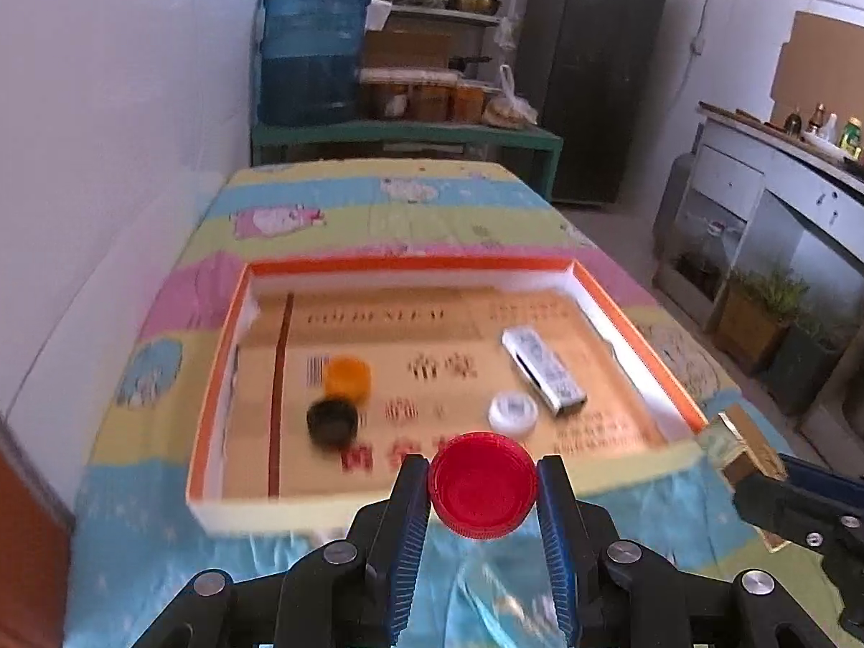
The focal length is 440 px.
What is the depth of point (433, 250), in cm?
45.8
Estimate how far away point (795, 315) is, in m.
1.17
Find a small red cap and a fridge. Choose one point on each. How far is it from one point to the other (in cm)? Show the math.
Small red cap: at (484, 478), depth ≈ 12.3 cm
Fridge: at (595, 2), depth ≈ 156.7 cm
Gap across the image ≈ 177.7 cm
Depth gap = 156.7 − 12.3 = 144.4 cm
Total distance = √(gap across the image² + depth gap²) = √(177.7² + 144.4²) = 229.0 cm
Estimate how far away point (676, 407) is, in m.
0.29
